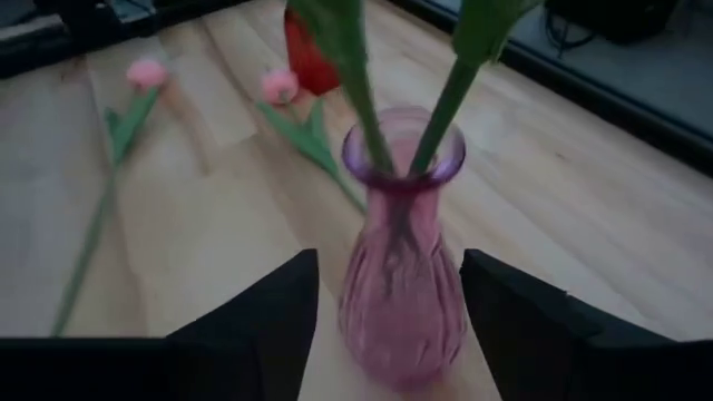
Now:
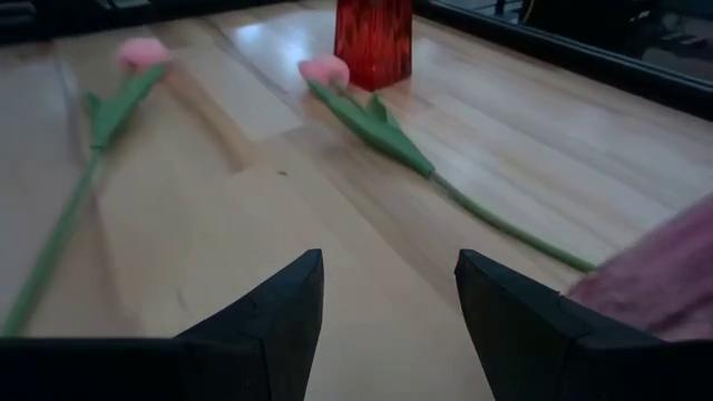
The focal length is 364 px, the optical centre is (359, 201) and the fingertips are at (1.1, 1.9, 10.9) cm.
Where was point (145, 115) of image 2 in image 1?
[147, 126]
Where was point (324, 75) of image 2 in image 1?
[274, 90]
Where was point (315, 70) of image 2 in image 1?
[267, 87]
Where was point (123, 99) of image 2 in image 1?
[132, 117]
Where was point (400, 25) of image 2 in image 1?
[337, 45]
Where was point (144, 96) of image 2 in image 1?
[147, 113]
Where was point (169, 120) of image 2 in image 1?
[164, 129]
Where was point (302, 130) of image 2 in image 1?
[256, 137]
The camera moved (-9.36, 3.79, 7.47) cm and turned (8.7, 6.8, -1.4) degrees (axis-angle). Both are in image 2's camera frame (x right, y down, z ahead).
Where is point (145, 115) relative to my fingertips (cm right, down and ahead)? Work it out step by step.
Same point in image 1: (147, 126)
Lens distortion: small
Corrected for the turn = (147, 126) rotated by (-8.7, -6.8, 1.4) degrees = (91, 173)
Parallax in y = 173 - 115 = 58 px
Pixels from centre = 173 - 201 = -28 px
Depth = (focal length * move down - pixels from centre * move ahead) / parallax = (364 * 3.79 - (-28) * 7.47) / 58 = (1379.56 - (-209.16)) / 58 = 1588.72 / 58 = 27.4 cm
Right of the camera ≈ -16.3 cm
Down from the camera ≈ -6.6 cm
From the fingertips = (right, down, depth) - fingertips = (-16.3, -6.6, 27.4) - (1.1, 1.9, 10.9) = (-17.4, -8.5, 16.5) cm
Between the fingers? no
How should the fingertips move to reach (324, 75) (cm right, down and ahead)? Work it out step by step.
Same point in image 1: (274, 90)
Lens distortion: small
Corrected for the turn = (274, 90) rotated by (-8.7, -6.8, 1.4) degrees = (233, 143)
Parallax in x = 233 - 324 = -91 px
Pixels from centre = 233 - 359 = -126 px
Depth = (focal length * move right - pixels from centre * move ahead) / parallax = (364 * (-9.36) - (-126) * 7.47) / (-91) = (-3407.04 - (-941.22)) / (-91) = -2465.82 / (-91) = 27.1 cm
Right of the camera = (x - centre x) * depth / focal length = (324 - 359) * 27.1 / 364 = -2.6 cm
Down from the camera = (y - centre y) * depth / focal length = (75 - 201) * 27.1 / 364 = -9.4 cm
From the fingertips = (right, down, depth) - fingertips = (-2.6, -9.4, 27.1) - (1.1, 1.9, 10.9) = (-3.7, -11.3, 16.2) cm
Between the fingers? no
